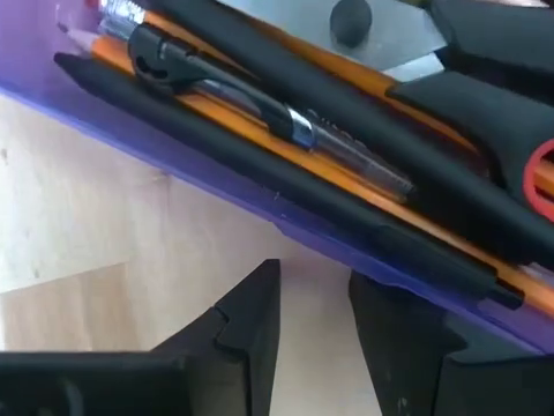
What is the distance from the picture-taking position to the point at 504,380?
44mm

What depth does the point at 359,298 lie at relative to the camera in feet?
0.32

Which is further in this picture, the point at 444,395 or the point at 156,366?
the point at 444,395

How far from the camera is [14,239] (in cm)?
10.2

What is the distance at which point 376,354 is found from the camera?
0.09 metres

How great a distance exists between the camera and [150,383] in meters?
0.04

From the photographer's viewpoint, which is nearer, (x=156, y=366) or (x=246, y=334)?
(x=156, y=366)

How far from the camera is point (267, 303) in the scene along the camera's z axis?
0.08m

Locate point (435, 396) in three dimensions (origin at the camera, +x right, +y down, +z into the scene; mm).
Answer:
(26, 31, 61)

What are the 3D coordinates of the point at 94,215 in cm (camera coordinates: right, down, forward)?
(-5.0, 0.2, 10.3)

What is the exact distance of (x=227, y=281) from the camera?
0.10 metres

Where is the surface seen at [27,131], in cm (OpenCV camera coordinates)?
(-6.9, -2.1, 10.3)

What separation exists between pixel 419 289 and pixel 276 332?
3.5cm

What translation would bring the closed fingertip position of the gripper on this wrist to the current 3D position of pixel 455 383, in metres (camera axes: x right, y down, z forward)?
(0.014, 0.007, -0.054)

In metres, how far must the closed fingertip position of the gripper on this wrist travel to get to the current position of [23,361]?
0.08

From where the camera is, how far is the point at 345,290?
0.11m

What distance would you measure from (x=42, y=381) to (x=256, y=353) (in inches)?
1.40

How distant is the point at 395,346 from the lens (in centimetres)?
7.6

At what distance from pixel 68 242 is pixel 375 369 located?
8.6 centimetres

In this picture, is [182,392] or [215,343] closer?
[182,392]

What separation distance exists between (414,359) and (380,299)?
17 mm

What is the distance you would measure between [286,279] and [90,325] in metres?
0.06
